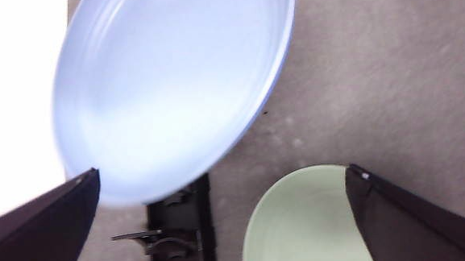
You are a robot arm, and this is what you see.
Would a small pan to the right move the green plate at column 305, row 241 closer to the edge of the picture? No.
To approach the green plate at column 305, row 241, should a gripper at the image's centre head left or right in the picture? Right.
